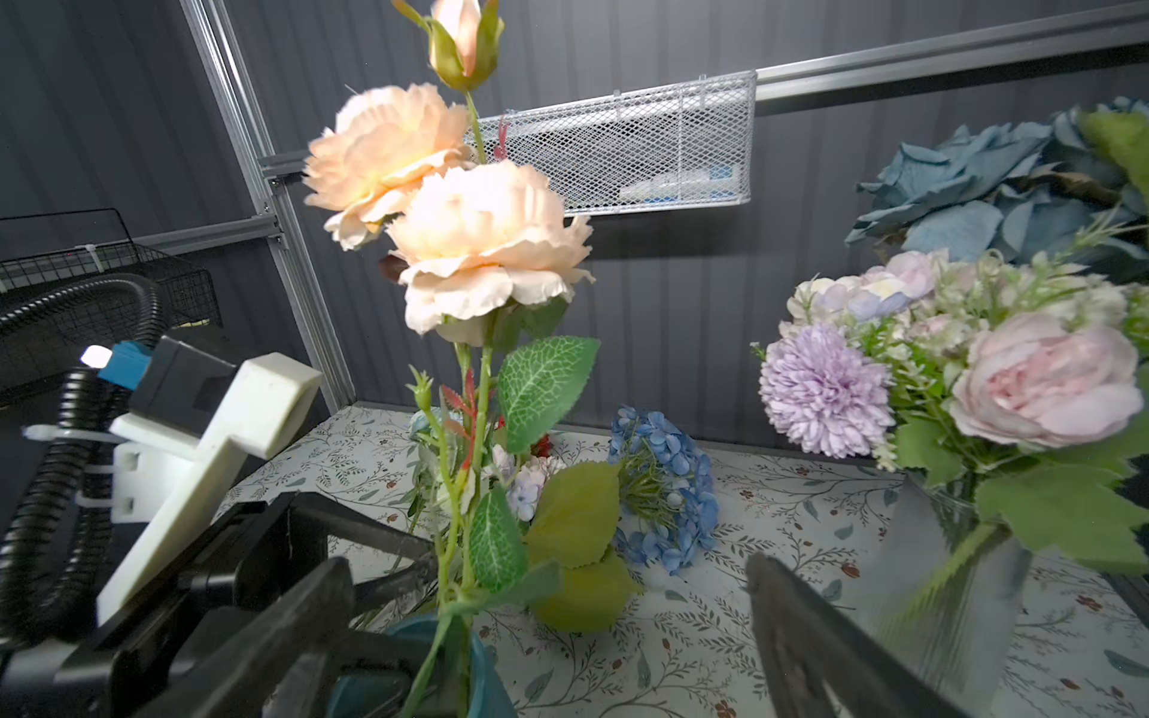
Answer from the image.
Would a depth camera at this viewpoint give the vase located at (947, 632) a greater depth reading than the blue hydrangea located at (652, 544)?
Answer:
No.
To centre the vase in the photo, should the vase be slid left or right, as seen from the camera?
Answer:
Left.
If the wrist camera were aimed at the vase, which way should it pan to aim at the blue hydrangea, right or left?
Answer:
Left.
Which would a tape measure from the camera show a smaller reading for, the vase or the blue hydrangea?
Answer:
The vase.
